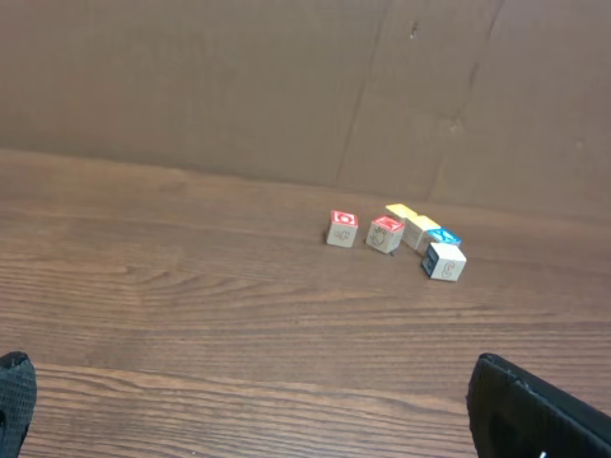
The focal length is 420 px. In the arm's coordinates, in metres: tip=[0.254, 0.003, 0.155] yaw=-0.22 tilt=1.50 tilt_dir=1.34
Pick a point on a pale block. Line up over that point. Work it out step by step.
Pale block: pixel (443, 260)
Spot straight below the gripper: below the picture
Offset right in the picture ≈ 0.232 m
Offset up in the picture ≈ 0.296 m
Picture right, in the arm's axes = (cos(yaw), sin(yaw)) = (cos(-0.22), sin(-0.22)) = (0.976, -0.218)
Picture up, in the arm's axes = (-sin(yaw), cos(yaw)) = (0.218, 0.976)
Move = offset right × picture right + offset up × picture up = 0.232 × (0.976, -0.218) + 0.296 × (0.218, 0.976) = (0.291, 0.238) m
New position = tip + move = (0.254, 0.003) + (0.291, 0.238) = (0.545, 0.241) m
Distance to move = √(0.291² + 0.238²) = 0.376 m
Lined up already (within 0.02 m)? 0.376 ≥ 0.02, so no
